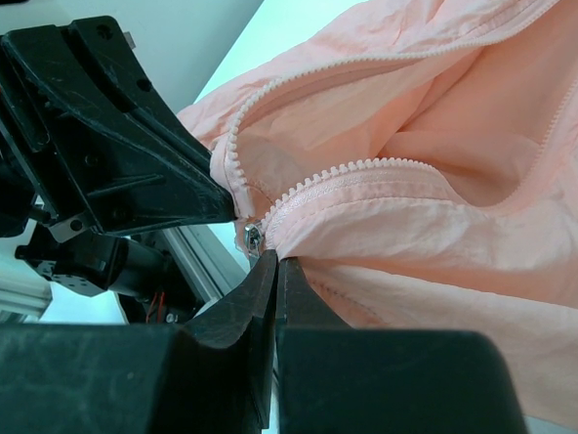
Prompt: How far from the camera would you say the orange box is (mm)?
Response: No orange box visible.

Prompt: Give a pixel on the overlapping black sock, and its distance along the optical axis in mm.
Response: Not in frame.

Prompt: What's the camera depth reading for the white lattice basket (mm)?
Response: White lattice basket not visible.

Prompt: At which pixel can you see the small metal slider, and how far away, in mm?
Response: (x=254, y=239), 154mm

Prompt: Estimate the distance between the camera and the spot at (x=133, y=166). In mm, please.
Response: 181mm.

